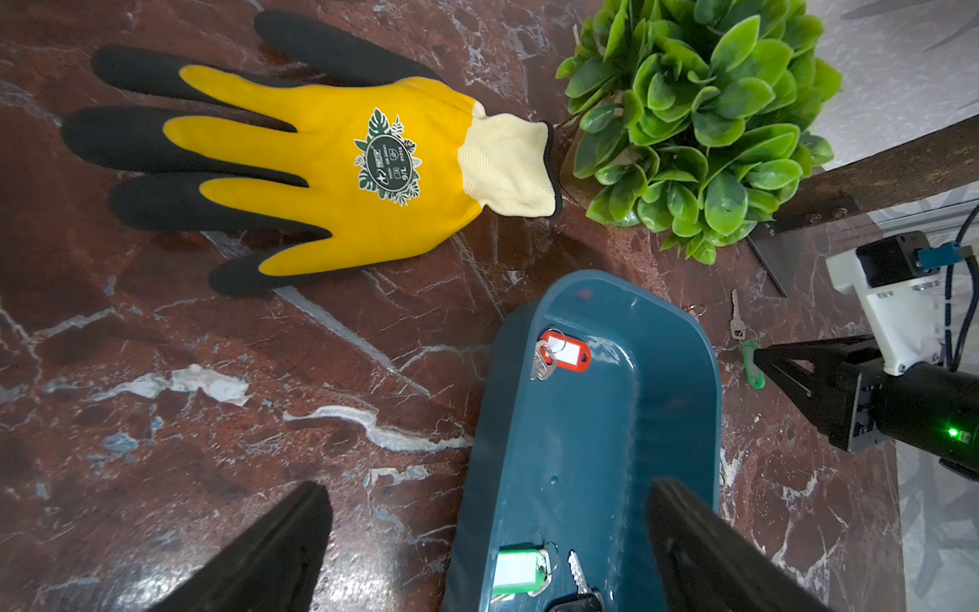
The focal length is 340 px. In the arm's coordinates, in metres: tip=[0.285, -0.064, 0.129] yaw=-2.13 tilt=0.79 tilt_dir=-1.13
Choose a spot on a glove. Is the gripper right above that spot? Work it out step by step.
Glove: at (317, 175)
Spot straight below the gripper: (390, 431)
Error right in the image ≈ -0.048 m
Error up in the image ≈ 0.124 m
Image right, in the arm's axes = (cos(yaw), sin(yaw)) = (cos(-2.13), sin(-2.13)) = (-0.531, -0.848)
Image up, in the arm's axes = (-sin(yaw), cos(yaw)) = (0.848, -0.531)
Move = error right × image right + error up × image up = -0.048 × (-0.531, -0.848) + 0.124 × (0.848, -0.531) = (0.131, -0.025) m
Goal = tip + move = (0.285, -0.064) + (0.131, -0.025) = (0.416, -0.089) m
Distance to move = √(0.131² + (-0.025)²) = 0.133 m
Lined up (within 0.02 m)? 0.133 ≥ 0.02, so no
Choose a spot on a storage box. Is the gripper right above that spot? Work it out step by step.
Storage box: at (583, 450)
Spot straight below the gripper: (390, 431)
Error right in the image ≈ 0.141 m
Error up in the image ≈ -0.024 m
Image right, in the arm's axes = (cos(yaw), sin(yaw)) = (cos(-2.13), sin(-2.13)) = (-0.531, -0.848)
Image up, in the arm's axes = (-sin(yaw), cos(yaw)) = (0.848, -0.531)
Move = error right × image right + error up × image up = 0.141 × (-0.531, -0.848) + (-0.024) × (0.848, -0.531) = (-0.095, -0.107) m
Goal = tip + move = (0.285, -0.064) + (-0.095, -0.107) = (0.190, -0.171) m
Distance to move = √((-0.095)² + (-0.107)²) = 0.143 m
Lined up (within 0.02 m)? 0.143 ≥ 0.02, so no
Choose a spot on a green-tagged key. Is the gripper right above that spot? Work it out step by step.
Green-tagged key: at (751, 367)
Spot straight below the gripper: (390, 431)
Error right in the image ≈ 0.387 m
Error up in the image ≈ 0.032 m
Image right, in the arm's axes = (cos(yaw), sin(yaw)) = (cos(-2.13), sin(-2.13)) = (-0.531, -0.848)
Image up, in the arm's axes = (-sin(yaw), cos(yaw)) = (0.848, -0.531)
Move = error right × image right + error up × image up = 0.387 × (-0.531, -0.848) + 0.032 × (0.848, -0.531) = (-0.178, -0.345) m
Goal = tip + move = (0.285, -0.064) + (-0.178, -0.345) = (0.107, -0.409) m
Distance to move = √((-0.178)² + (-0.345)²) = 0.388 m
Lined up (within 0.02 m)? 0.388 ≥ 0.02, so no
